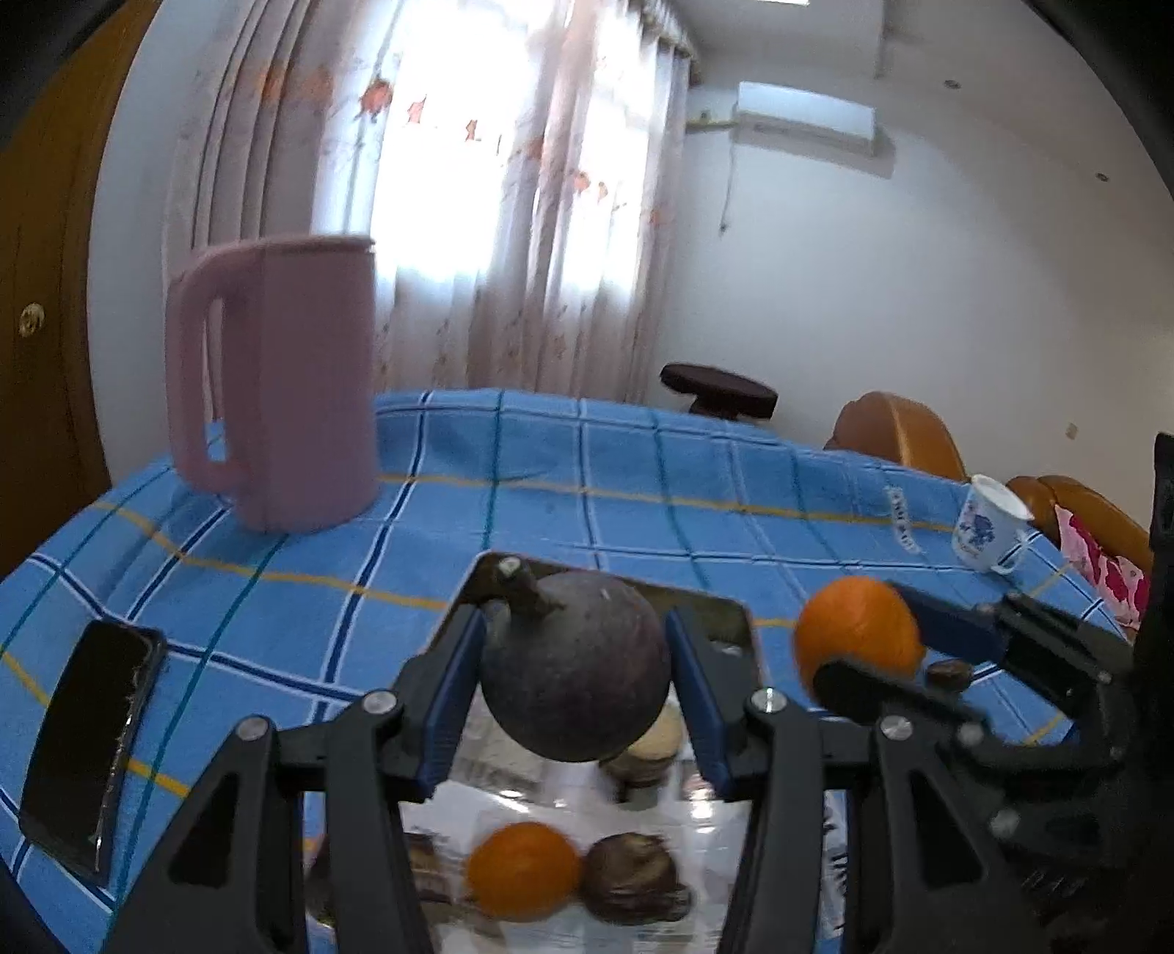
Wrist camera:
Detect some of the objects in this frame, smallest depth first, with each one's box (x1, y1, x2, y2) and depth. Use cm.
metal tray: [432, 551, 765, 680], 22.7 cm
pink pitcher: [166, 236, 378, 532], 24.9 cm
brown leather chair: [825, 392, 1153, 573], 121.4 cm
dark brown stool: [660, 363, 778, 420], 199.4 cm

